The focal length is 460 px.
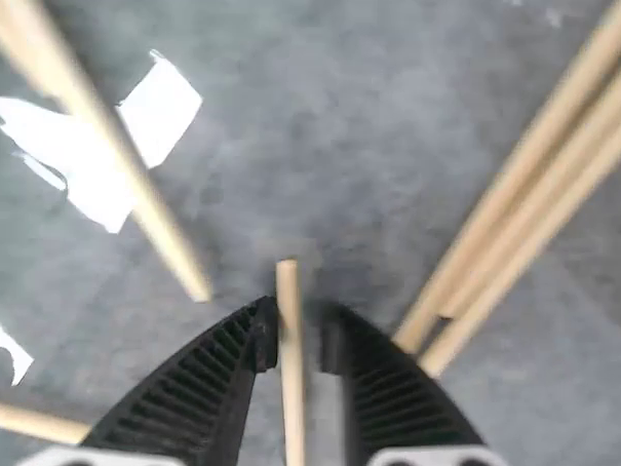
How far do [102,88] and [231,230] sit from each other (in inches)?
1.57

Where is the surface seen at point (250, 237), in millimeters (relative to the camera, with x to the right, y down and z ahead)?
(-14, 1, 110)

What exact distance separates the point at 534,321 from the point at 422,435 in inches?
2.10

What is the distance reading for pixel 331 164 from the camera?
0.10m

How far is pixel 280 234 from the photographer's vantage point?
0.11 m

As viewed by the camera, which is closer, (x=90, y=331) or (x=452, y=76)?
(x=452, y=76)

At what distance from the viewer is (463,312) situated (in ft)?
0.37

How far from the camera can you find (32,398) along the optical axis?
132 millimetres

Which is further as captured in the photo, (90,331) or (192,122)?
(90,331)

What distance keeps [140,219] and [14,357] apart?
0.191 ft

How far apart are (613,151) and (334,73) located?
0.195ft

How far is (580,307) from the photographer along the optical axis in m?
0.12

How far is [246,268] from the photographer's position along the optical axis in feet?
0.37

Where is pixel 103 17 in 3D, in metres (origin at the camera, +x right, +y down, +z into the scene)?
(-0.040, -0.042, 0.091)

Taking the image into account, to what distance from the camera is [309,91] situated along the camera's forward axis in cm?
9.6

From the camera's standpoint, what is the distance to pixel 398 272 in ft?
0.37

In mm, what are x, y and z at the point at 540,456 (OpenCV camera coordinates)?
(70, 68, 140)

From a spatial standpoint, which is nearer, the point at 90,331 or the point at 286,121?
the point at 286,121

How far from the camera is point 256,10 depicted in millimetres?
90

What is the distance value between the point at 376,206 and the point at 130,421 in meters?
0.07

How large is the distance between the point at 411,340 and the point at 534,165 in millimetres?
51
